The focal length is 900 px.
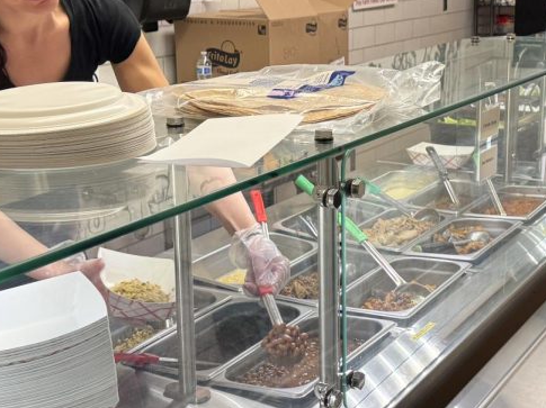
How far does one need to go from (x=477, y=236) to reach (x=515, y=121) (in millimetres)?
375

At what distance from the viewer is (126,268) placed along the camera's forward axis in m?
1.56

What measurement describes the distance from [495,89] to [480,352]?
557 mm

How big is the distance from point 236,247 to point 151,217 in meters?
0.60

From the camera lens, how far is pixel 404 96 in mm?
1723

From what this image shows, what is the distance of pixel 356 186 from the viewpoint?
142 centimetres

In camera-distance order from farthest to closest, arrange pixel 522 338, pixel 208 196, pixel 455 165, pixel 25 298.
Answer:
pixel 455 165 > pixel 522 338 > pixel 25 298 > pixel 208 196

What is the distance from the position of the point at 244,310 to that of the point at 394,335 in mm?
322

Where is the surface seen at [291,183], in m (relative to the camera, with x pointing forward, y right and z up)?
(1.51, 0.03, 0.03)

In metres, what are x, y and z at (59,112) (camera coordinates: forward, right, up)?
(1.29, -0.29, 0.13)

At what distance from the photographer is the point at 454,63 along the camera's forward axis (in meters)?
2.25

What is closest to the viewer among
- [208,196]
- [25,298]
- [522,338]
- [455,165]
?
[208,196]

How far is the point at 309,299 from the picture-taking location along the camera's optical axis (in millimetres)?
1521

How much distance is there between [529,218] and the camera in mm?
2437

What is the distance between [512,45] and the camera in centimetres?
267

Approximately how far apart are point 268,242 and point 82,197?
1.84ft

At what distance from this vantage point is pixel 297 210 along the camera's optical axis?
62.5 inches

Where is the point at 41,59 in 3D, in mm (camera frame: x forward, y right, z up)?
(2130, -529, 335)

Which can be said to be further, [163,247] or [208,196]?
[163,247]

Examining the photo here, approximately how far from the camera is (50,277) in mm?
1385

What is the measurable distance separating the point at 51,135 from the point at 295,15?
9.61 feet

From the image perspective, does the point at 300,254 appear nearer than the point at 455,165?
Yes

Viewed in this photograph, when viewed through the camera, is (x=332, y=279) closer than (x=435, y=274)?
Yes
